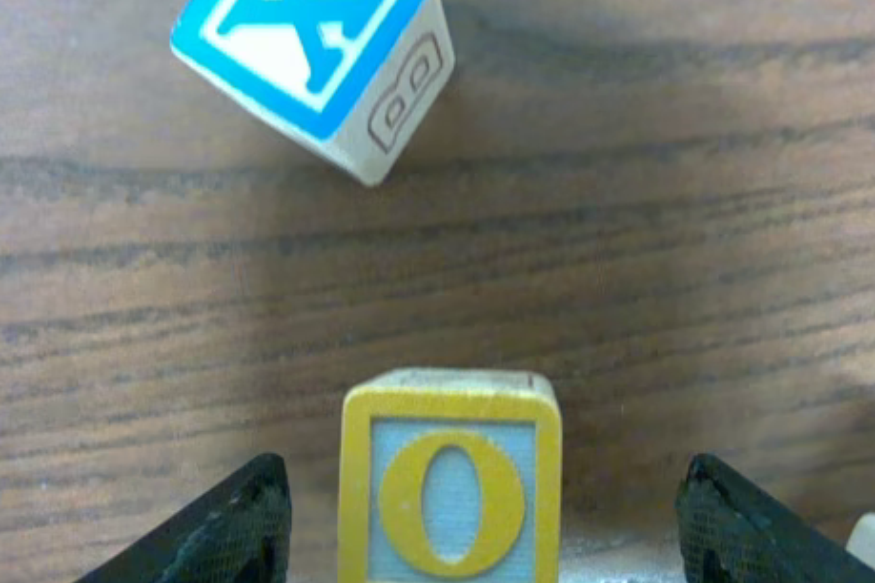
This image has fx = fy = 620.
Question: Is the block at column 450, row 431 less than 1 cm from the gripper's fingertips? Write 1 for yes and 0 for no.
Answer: 0

